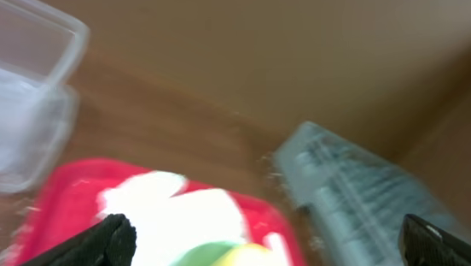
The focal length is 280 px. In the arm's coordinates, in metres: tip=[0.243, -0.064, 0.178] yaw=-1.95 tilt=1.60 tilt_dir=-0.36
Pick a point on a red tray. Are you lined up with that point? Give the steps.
Red tray: at (64, 213)
Spot straight below the gripper: below the picture
Gap right in the picture ≈ -0.094 m
Gap up in the picture ≈ 0.126 m
Picture right, in the arm's axes = (cos(yaw), sin(yaw)) = (cos(-1.95), sin(-1.95)) = (-0.370, -0.929)
Picture up, in the arm's axes = (-sin(yaw), cos(yaw)) = (0.929, -0.370)
Move = gap right × picture right + gap up × picture up = -0.094 × (-0.370, -0.929) + 0.126 × (0.929, -0.370) = (0.152, 0.041) m
Goal = tip + move = (0.243, -0.064) + (0.152, 0.041) = (0.395, -0.023) m
Distance to move = √(0.152² + 0.041²) = 0.157 m
Lined up (within 0.02 m)? 0.157 ≥ 0.02, so no
